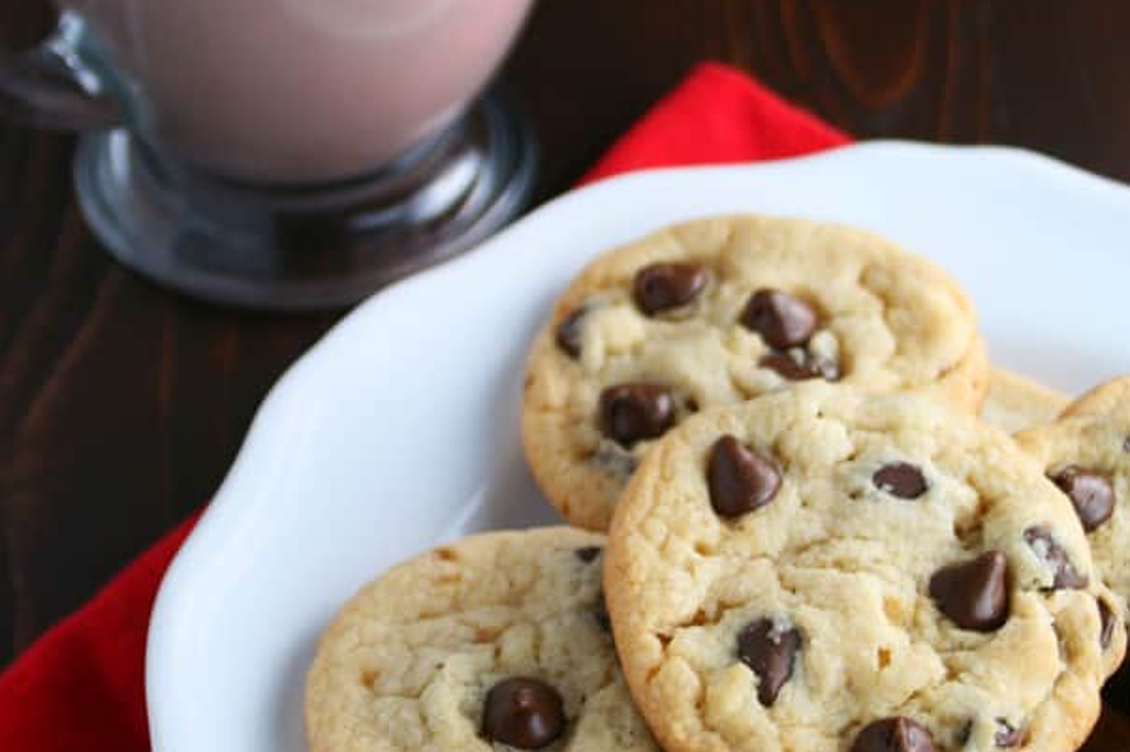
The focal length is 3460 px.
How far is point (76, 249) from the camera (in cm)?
54.6
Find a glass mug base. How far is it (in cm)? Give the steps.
Position in the image: (307, 220)
Opposite edges: (100, 234), (529, 192)
Apparent span = √((529 − 100)² + (234 − 192)²) = 431 px
Real span ≈ 6.8 cm
Depth = focal length × real span / apparent span = 3460 × 6.8 / 431 = 54.6 cm
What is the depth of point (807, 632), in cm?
41.9
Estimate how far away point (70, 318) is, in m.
0.534
